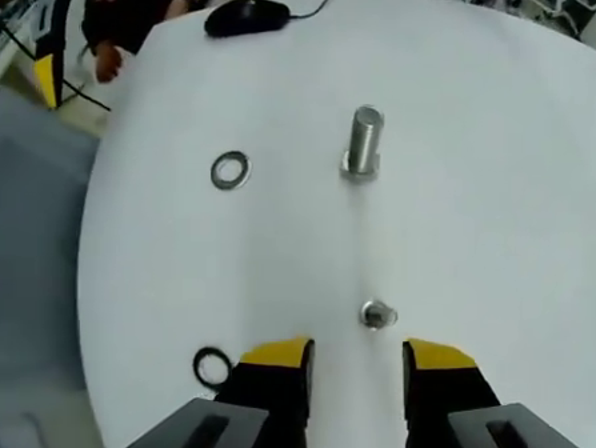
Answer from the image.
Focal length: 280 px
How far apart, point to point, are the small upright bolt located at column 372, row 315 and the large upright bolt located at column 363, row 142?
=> 11.4 centimetres
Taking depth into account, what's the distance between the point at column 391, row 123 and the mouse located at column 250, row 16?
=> 21.6 centimetres
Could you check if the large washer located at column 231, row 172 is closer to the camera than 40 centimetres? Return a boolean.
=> true
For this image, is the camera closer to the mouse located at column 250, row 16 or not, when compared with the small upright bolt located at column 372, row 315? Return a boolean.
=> false
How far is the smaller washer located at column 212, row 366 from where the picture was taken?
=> 18.1 centimetres
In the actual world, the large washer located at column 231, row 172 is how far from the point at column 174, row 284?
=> 10.0 centimetres
